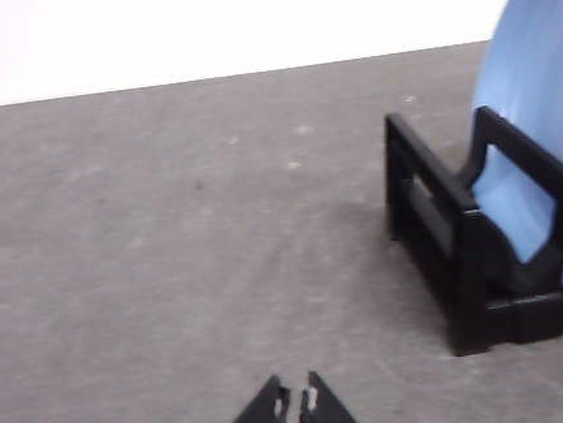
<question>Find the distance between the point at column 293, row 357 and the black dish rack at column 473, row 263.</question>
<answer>9.9 cm</answer>
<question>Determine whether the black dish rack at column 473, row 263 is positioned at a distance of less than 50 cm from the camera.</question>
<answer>Yep</answer>
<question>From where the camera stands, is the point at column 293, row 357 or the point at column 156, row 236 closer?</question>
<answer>The point at column 293, row 357</answer>
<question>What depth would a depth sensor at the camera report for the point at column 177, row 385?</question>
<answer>28.0 cm</answer>
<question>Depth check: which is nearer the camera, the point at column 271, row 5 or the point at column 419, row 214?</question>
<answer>The point at column 419, row 214</answer>
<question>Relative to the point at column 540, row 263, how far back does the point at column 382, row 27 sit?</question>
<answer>42.3 cm</answer>
